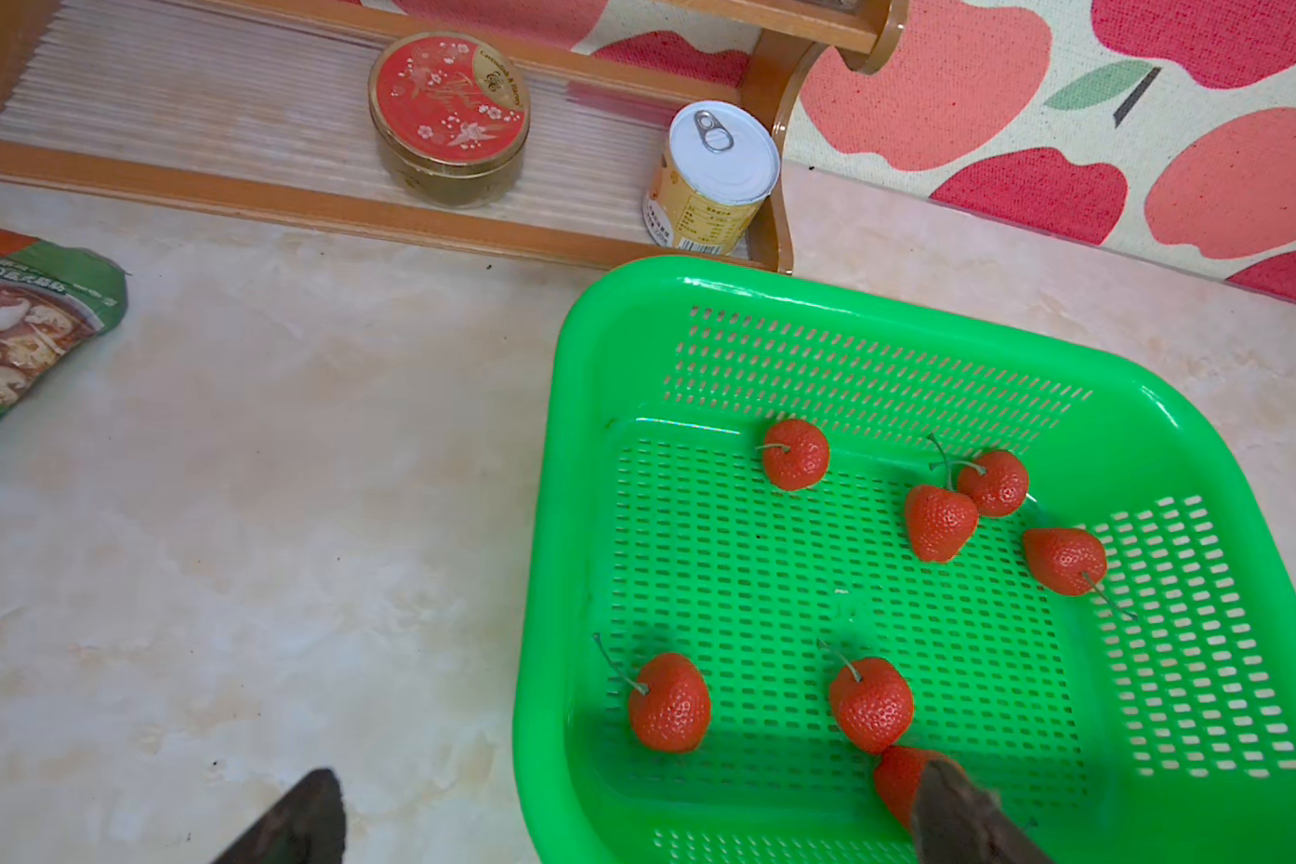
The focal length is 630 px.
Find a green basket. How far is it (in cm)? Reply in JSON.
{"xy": [1155, 737], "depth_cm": 33.0}
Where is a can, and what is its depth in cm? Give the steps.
Position in the image: (715, 182)
Edges: (660, 162), (764, 199)
Apparent size = √((764 − 660)² + (199 − 162)²) = 110 px
Real size ≈ 6.8 cm
Distance = focal length × real size ÷ apparent size = 630 × 6.8 ÷ 110 = 38.9 cm
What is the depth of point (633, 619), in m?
0.322
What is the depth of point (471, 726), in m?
0.288
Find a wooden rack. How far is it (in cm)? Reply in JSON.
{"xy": [113, 73], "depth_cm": 39.2}
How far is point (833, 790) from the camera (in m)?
0.309
